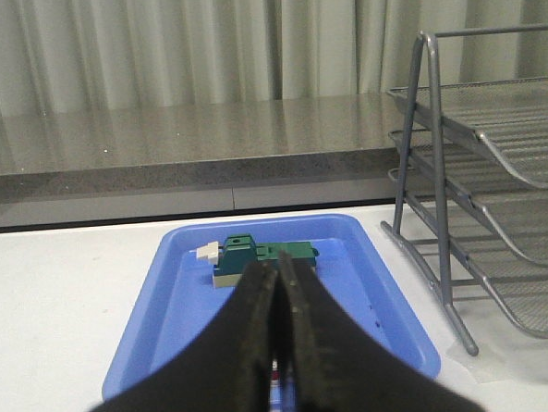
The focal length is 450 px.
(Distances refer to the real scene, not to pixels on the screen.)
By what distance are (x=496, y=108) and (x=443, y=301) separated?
0.326 metres

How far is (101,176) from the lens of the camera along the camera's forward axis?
0.709 m

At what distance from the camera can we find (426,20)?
1.190m

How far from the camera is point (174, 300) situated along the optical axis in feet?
1.695

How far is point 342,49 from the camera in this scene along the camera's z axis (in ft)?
3.899

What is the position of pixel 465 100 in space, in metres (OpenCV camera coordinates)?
(0.270, -0.149, 0.636)

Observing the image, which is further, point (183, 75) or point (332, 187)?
point (183, 75)

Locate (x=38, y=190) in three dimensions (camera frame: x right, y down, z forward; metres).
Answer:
(-0.368, -0.025, 0.714)

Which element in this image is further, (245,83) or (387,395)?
(245,83)

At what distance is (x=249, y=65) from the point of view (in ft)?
3.993

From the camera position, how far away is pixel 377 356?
75 mm

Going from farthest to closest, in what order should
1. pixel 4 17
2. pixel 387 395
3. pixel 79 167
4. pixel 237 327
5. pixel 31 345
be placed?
1. pixel 4 17
2. pixel 79 167
3. pixel 31 345
4. pixel 237 327
5. pixel 387 395

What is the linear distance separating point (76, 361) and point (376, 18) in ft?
3.464

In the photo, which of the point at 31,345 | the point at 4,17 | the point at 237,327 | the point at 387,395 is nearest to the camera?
the point at 387,395

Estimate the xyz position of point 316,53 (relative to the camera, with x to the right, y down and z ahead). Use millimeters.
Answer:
(113, -406, 1192)

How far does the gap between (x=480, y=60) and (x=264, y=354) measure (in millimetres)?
1373

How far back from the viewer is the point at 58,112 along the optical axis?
124.2 centimetres

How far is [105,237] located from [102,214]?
0.064 meters

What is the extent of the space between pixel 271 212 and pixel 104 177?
0.882 ft

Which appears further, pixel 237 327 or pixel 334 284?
pixel 334 284

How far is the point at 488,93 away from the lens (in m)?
0.640

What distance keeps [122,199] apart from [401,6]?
2.862ft

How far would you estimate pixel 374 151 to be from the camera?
2.330ft
